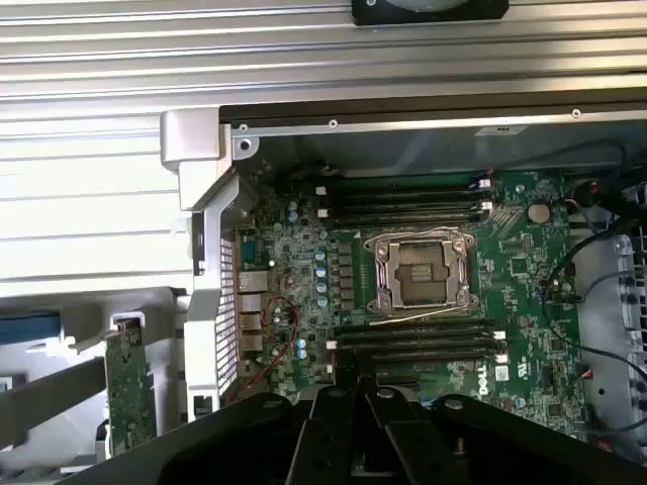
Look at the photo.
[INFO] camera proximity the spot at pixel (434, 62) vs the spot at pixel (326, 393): The spot at pixel (326, 393)
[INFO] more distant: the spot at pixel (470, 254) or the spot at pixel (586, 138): The spot at pixel (470, 254)
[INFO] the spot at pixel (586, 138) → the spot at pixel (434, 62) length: 180 millimetres
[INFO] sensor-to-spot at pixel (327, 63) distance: 393 millimetres
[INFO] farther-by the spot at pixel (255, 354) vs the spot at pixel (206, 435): 269 millimetres
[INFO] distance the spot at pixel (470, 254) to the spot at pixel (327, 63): 232 millimetres
